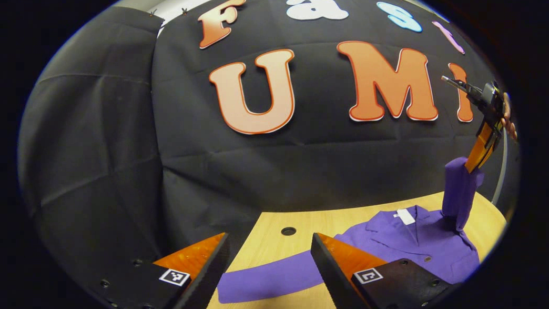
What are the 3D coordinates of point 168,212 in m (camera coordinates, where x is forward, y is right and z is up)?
(0.697, -0.548, -0.337)

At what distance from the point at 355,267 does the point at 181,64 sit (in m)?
0.955

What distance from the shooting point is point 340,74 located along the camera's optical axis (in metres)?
0.488

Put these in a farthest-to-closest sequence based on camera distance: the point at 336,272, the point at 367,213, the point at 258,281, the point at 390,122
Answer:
the point at 367,213 → the point at 390,122 → the point at 258,281 → the point at 336,272

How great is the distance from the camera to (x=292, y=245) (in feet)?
1.632

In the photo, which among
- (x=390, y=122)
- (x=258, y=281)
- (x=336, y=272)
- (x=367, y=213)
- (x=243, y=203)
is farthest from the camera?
(x=243, y=203)

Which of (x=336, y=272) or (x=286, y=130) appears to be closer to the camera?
(x=336, y=272)

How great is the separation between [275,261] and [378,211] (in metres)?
0.474

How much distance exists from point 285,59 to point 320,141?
1.197ft

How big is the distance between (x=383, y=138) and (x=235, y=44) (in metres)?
0.714

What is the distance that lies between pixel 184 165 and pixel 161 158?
0.477 ft

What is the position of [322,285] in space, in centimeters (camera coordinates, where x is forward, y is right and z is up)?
(29.3, 12.8, -37.6)

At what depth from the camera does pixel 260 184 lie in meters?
0.726

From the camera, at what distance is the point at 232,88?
609 millimetres

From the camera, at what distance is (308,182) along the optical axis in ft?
2.202

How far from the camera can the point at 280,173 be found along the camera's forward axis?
2.256ft

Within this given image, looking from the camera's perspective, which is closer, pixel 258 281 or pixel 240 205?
pixel 258 281

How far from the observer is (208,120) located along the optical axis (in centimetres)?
67.7

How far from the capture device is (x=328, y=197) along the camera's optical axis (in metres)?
0.678

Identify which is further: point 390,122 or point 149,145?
point 149,145

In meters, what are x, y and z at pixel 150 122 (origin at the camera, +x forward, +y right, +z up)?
(0.653, -0.606, 0.190)

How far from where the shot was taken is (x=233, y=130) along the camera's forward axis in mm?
676

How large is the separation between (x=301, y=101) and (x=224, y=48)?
426 millimetres
